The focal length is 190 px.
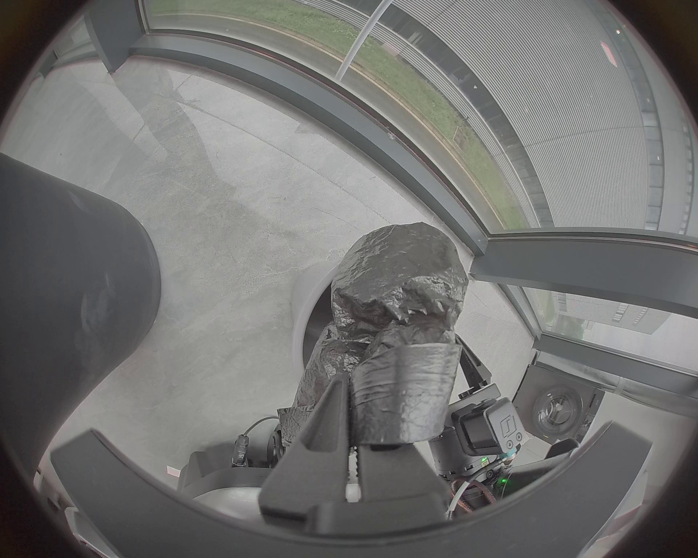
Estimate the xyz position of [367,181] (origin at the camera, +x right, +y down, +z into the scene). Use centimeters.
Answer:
(4.4, -24.1, 42.8)

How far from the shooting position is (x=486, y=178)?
1.421ft

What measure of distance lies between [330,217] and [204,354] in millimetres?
412

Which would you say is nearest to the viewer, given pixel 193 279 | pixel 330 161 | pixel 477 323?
pixel 193 279

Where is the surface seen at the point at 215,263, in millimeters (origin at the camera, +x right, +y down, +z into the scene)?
(-266, -34, 327)

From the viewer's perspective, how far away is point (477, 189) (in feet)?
1.517

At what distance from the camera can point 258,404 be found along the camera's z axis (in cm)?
39.3

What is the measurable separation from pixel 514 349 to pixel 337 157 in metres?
1.474

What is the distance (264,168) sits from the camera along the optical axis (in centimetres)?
33.7

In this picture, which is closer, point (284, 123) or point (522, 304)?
point (284, 123)

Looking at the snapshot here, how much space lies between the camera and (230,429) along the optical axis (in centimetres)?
36.9

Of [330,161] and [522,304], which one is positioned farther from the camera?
[522,304]

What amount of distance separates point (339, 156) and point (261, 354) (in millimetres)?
486

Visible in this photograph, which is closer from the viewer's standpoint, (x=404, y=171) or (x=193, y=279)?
(x=193, y=279)

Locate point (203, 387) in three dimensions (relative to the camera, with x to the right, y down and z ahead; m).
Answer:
(-0.339, 0.248, 0.337)

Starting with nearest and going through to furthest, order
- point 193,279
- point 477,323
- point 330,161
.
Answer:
point 193,279 → point 330,161 → point 477,323

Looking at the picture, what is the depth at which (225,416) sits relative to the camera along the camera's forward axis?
1.187ft

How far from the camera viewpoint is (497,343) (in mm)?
820

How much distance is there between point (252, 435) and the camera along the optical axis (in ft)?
1.272

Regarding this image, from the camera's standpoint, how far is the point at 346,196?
0.414m

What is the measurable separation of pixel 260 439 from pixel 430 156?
0.898 metres

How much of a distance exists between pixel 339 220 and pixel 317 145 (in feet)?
0.600

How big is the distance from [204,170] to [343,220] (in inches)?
12.59
